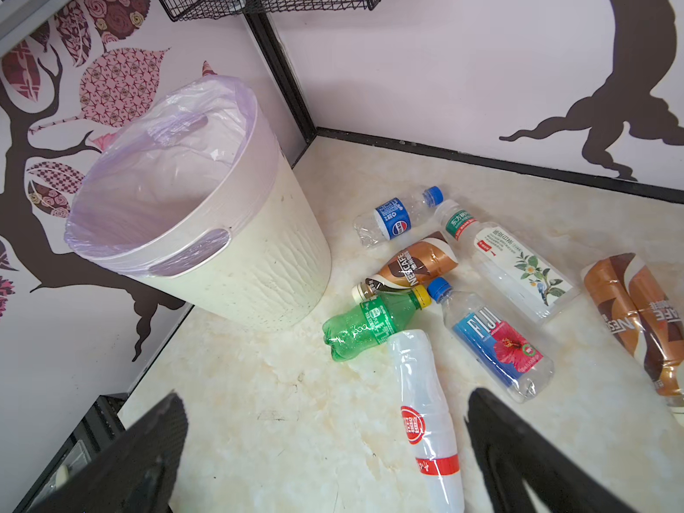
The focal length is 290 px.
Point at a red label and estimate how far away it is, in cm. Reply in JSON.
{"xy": [414, 421], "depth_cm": 33.9}
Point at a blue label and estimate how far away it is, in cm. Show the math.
Position in the image: (391, 210)
Endpoints: (387, 202), (402, 232)
Size in pixels = sqrt((402 - 387)^2 + (232 - 202)^2) = 34 px
Actual size: about 5.4 cm
Distance = focal length * actual size / size in pixels = 290 * 5.4 / 34 = 46.1 cm
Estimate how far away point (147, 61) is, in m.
0.482
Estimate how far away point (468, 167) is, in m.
0.544
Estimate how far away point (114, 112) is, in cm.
46.9
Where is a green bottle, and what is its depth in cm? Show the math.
Position in the image: (358, 329)
Endpoints: (328, 344), (428, 295)
Size in pixels = sqrt((428 - 328)^2 + (344 - 295)^2) = 111 px
Actual size: about 15.7 cm
Distance = focal length * actual size / size in pixels = 290 * 15.7 / 111 = 41.0 cm
